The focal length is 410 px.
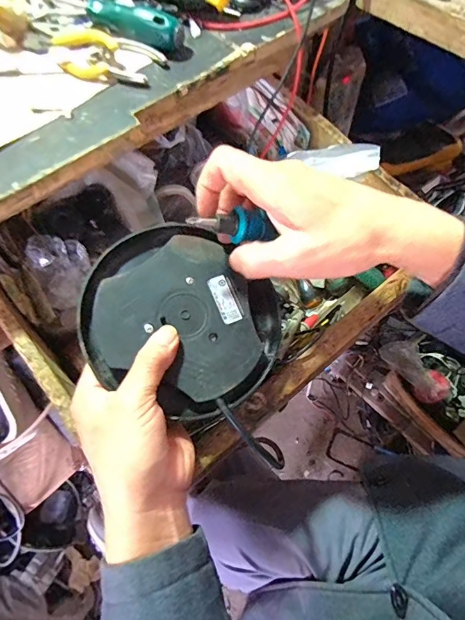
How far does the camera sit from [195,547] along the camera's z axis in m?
0.272

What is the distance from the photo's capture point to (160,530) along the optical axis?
0.258m

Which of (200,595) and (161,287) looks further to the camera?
(161,287)

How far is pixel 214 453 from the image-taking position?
12.52 inches

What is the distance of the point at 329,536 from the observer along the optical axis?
1.278ft

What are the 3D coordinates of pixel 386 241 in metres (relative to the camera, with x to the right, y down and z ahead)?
(0.096, -0.043, 0.254)

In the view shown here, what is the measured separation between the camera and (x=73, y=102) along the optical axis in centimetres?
34.5

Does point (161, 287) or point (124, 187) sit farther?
point (124, 187)

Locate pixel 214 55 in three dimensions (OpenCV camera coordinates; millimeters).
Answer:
(-16, -234, 376)

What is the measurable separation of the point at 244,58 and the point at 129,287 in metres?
0.244

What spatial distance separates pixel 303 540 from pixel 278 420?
0.659 m

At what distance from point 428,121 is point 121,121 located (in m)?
0.634

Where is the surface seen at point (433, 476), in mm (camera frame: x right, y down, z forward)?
(210, 174, 428)

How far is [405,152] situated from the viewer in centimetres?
75.7

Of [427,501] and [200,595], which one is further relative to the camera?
[427,501]

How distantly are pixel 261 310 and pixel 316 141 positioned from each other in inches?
9.30

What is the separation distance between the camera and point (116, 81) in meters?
0.356

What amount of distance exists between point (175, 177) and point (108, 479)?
37.2 cm

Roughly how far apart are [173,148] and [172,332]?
26.6 cm

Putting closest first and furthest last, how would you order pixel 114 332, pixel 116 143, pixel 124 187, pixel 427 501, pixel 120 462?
pixel 120 462, pixel 114 332, pixel 116 143, pixel 427 501, pixel 124 187

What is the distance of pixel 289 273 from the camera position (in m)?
0.260

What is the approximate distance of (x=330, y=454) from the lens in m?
0.989

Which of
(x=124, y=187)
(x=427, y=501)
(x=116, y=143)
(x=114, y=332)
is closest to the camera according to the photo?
(x=114, y=332)
